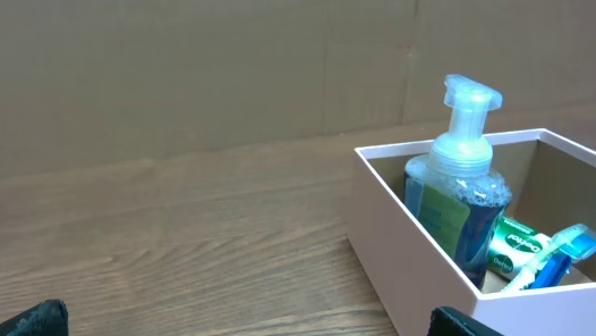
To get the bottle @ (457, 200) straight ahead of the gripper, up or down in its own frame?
down
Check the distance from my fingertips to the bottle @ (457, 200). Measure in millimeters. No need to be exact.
234
